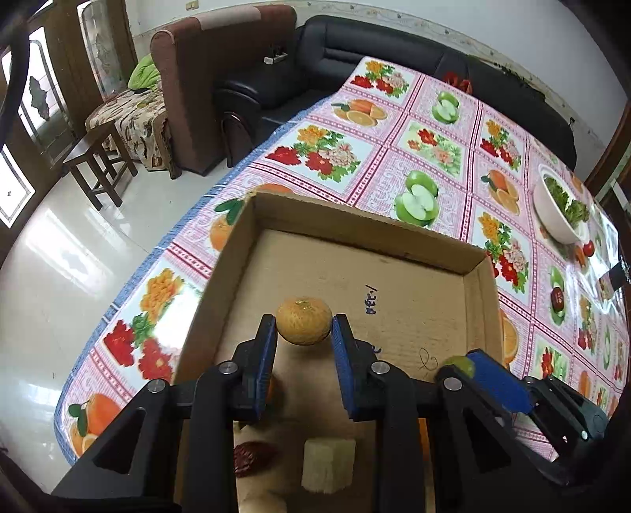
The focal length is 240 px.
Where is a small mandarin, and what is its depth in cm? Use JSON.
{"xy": [304, 321], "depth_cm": 11.3}
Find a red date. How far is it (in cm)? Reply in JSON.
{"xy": [252, 454], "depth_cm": 10.4}
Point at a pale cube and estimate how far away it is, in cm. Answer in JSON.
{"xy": [328, 464], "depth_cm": 9.4}
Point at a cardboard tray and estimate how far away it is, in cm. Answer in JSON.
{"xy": [355, 225], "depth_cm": 17.8}
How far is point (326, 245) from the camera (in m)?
0.196
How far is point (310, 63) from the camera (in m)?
1.057
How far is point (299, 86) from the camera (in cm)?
106.0
